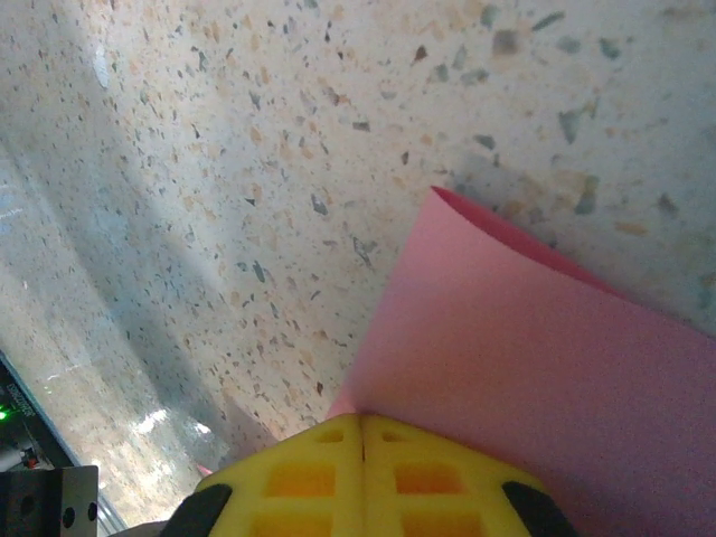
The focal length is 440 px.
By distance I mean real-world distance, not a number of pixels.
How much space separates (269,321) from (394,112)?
58 millimetres

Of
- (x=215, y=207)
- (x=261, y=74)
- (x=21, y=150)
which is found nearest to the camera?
(x=261, y=74)

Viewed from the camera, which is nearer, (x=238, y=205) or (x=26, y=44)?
(x=238, y=205)

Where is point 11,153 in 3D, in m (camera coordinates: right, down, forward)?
(-0.150, -0.051, 0.186)

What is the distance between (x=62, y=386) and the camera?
269 millimetres

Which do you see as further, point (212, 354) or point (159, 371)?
point (159, 371)

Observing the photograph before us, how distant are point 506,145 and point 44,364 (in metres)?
0.33

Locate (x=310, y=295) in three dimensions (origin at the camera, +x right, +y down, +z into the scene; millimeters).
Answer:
(-10, 5, 90)

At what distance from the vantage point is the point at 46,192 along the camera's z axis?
0.571 feet

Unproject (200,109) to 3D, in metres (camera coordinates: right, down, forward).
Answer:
(-0.034, -0.035, 0.094)

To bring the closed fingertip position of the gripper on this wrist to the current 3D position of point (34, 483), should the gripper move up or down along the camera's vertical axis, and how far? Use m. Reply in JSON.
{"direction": "down", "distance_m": 0.036}

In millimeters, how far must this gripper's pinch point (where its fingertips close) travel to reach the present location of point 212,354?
57

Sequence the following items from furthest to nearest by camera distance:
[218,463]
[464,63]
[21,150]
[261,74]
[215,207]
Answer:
[21,150] > [218,463] > [215,207] > [261,74] > [464,63]

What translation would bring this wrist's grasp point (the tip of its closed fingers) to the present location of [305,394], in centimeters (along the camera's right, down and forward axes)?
(-1.4, -0.6, 1.0)

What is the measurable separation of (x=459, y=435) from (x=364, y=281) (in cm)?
3.1

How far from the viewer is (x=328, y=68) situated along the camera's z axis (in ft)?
0.23

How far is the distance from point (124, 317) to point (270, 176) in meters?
0.11

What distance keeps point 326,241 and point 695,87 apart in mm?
57

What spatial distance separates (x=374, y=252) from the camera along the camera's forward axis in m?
0.08

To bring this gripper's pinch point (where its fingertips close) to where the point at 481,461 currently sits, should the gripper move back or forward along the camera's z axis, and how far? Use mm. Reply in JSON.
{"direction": "back", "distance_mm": 24}

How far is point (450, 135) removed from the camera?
6.1cm

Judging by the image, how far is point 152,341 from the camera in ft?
0.50

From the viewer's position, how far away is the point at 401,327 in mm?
74

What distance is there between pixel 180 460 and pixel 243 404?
2.91 inches

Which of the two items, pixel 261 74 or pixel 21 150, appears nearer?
pixel 261 74

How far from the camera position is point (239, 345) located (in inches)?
4.53

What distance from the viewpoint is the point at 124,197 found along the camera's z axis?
5.14 inches
